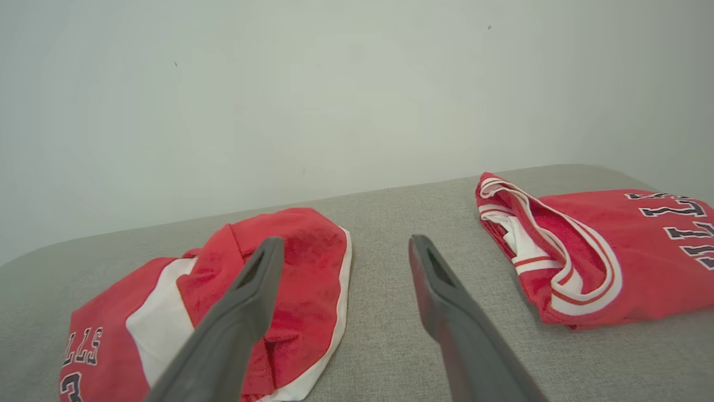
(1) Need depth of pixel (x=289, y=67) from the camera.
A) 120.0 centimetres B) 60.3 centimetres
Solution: B)
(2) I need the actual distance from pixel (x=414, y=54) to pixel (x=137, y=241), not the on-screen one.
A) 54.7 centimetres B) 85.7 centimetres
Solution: A)
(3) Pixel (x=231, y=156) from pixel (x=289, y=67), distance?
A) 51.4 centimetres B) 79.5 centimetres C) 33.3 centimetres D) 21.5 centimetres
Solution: D)
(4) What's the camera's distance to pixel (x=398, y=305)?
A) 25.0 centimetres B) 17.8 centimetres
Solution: A)
